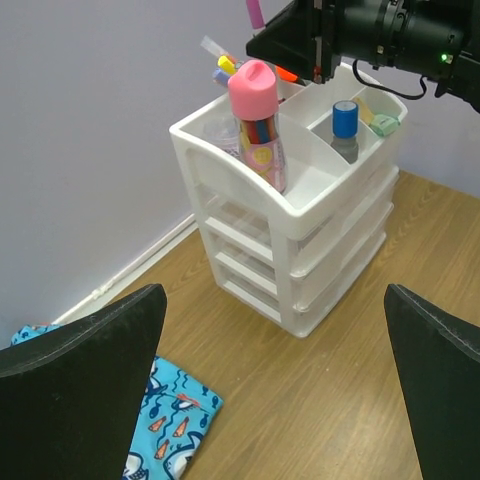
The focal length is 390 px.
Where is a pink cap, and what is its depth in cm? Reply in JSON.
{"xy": [253, 84], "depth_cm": 32.4}
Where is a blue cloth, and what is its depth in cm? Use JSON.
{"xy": [180, 407], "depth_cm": 44.3}
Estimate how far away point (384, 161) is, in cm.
48.1
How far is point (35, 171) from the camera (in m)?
0.467
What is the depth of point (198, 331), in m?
0.545
